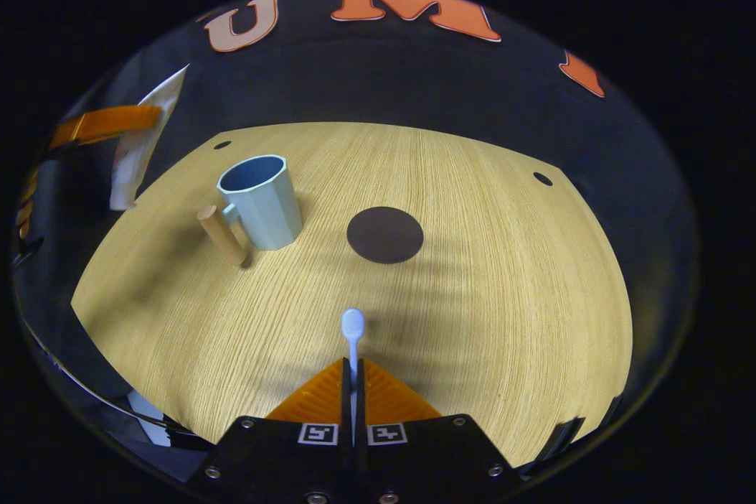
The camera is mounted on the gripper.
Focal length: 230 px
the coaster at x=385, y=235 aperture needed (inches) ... 3.5
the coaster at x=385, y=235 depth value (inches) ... 10.0
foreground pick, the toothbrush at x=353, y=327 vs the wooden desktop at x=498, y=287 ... toothbrush
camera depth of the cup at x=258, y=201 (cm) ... 18.7
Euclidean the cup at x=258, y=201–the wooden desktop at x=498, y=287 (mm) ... 257
